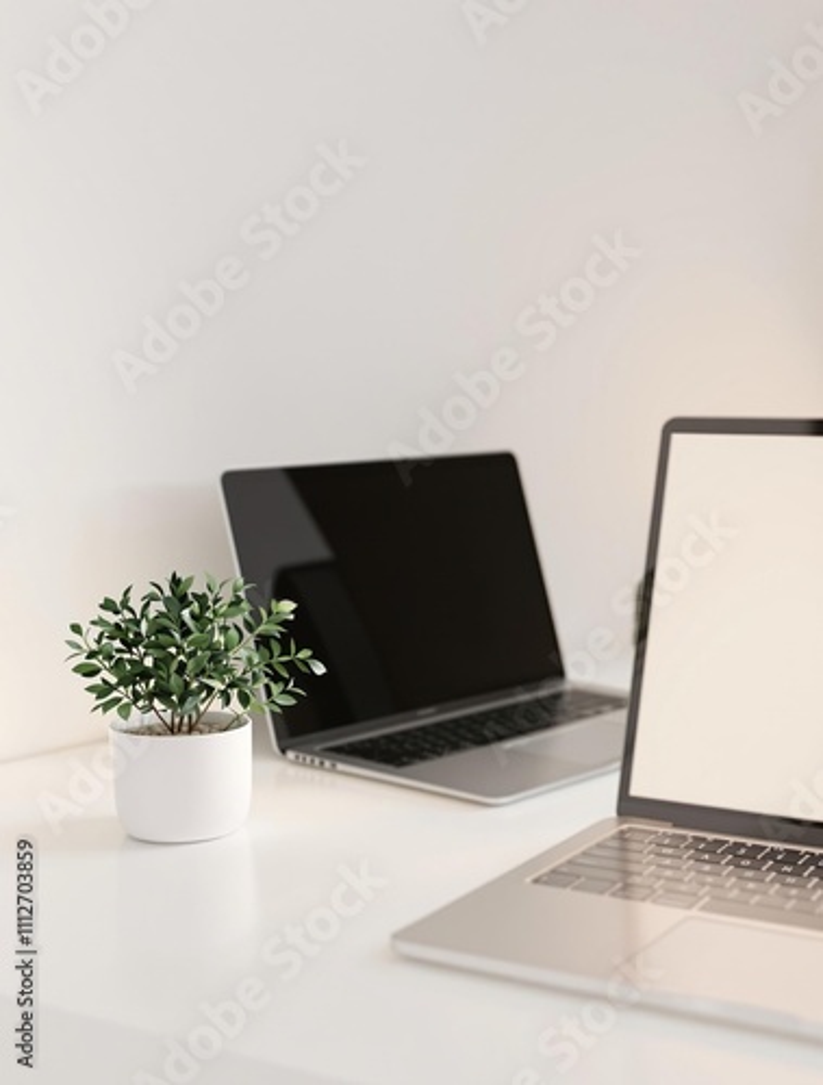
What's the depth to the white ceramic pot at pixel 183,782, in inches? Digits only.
62.6

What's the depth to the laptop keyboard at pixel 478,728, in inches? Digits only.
74.0

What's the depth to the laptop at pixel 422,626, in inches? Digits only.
76.5

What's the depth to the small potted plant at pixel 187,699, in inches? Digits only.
63.0

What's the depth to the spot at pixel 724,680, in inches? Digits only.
62.3

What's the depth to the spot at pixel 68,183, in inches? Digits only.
69.6

